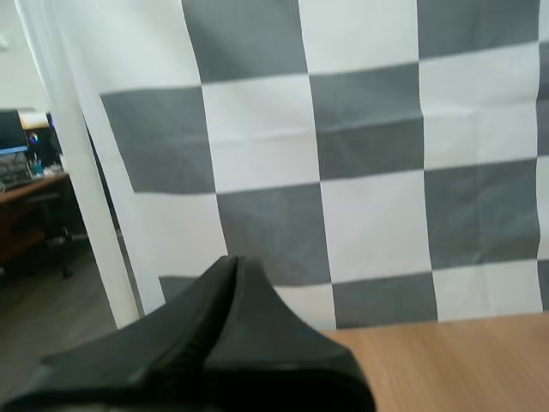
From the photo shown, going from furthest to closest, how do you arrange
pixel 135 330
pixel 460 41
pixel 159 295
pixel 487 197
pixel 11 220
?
pixel 11 220 → pixel 159 295 → pixel 487 197 → pixel 460 41 → pixel 135 330

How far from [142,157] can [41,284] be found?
118.91 inches

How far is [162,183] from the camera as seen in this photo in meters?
0.498

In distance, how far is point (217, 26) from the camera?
0.445 m

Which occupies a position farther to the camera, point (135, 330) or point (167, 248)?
point (167, 248)

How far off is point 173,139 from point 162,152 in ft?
0.084

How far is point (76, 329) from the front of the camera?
2.052 m

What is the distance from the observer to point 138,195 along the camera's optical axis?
0.506 meters

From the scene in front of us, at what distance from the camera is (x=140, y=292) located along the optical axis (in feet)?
1.868

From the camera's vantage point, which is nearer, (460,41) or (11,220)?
(460,41)

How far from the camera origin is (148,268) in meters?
0.551

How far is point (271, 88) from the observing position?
0.461 m

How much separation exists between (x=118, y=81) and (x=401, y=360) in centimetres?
54.5

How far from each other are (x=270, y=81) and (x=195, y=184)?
0.601 ft

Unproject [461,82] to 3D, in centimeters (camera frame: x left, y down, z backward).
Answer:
(-24.9, -16.9, -45.7)

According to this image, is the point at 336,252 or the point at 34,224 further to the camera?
the point at 34,224

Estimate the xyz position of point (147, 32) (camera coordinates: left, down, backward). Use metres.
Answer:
(0.180, -0.234, -0.449)

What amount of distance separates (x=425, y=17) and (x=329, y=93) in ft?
0.521

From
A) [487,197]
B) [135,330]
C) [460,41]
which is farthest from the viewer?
[487,197]

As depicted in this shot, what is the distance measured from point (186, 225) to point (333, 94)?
0.952 ft

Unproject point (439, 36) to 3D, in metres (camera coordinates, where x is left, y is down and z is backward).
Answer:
(-0.214, -0.226, -0.444)

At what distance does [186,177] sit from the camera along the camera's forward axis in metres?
0.493

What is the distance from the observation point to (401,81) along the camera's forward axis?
1.508ft
